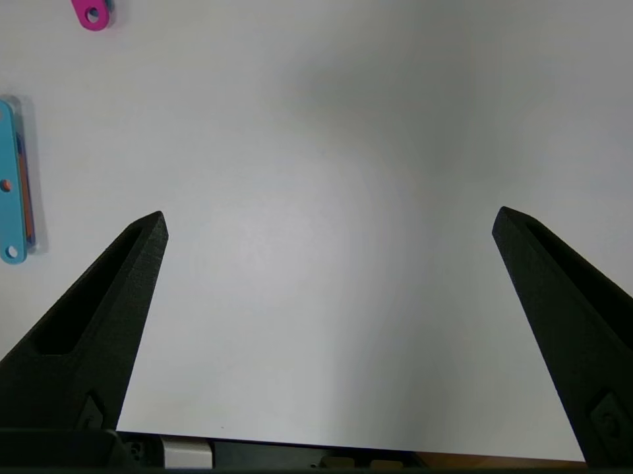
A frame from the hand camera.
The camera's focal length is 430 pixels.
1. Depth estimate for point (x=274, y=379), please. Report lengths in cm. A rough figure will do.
34 cm
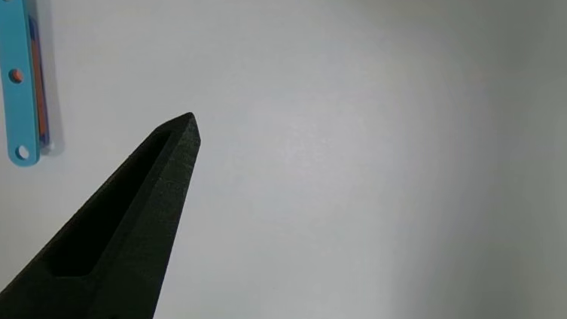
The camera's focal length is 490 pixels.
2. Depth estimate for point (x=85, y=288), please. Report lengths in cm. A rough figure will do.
8 cm
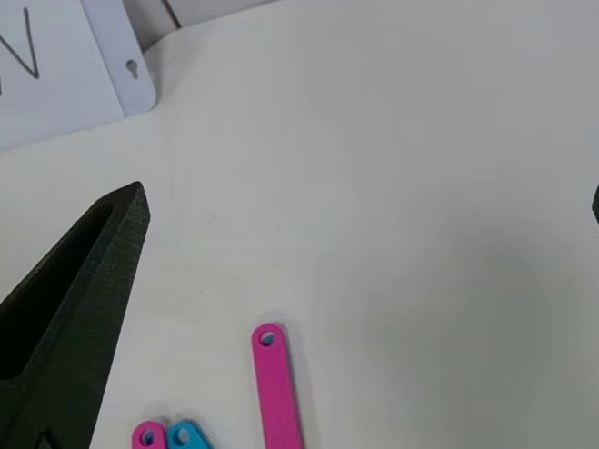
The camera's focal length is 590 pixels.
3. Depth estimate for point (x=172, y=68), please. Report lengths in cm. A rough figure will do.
46 cm
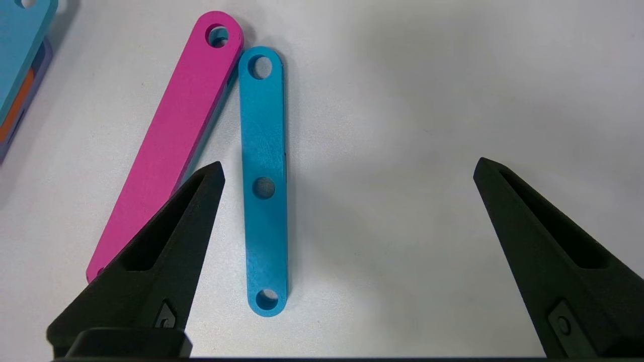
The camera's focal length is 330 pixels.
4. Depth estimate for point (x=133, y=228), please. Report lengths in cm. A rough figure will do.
14 cm
